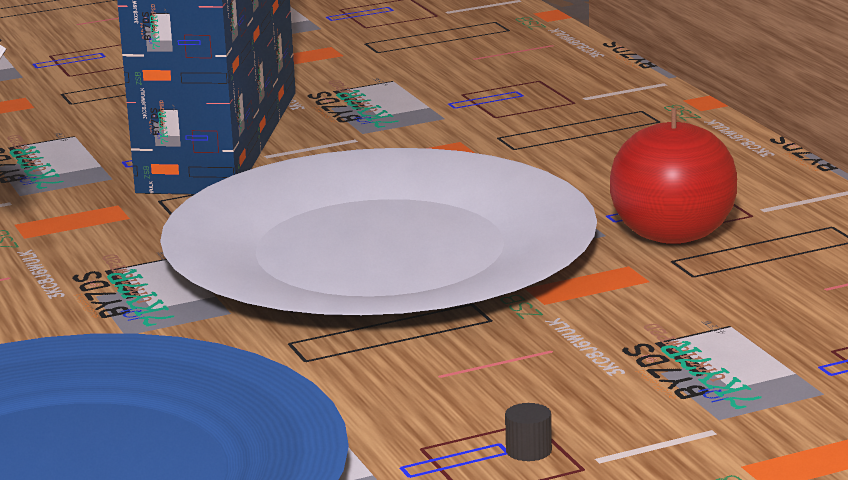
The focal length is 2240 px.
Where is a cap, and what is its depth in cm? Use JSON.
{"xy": [528, 431], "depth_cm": 93.5}
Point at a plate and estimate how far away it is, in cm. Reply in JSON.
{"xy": [378, 231], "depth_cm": 116.9}
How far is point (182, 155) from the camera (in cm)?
122.9
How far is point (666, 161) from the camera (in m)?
1.117
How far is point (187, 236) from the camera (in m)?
1.147
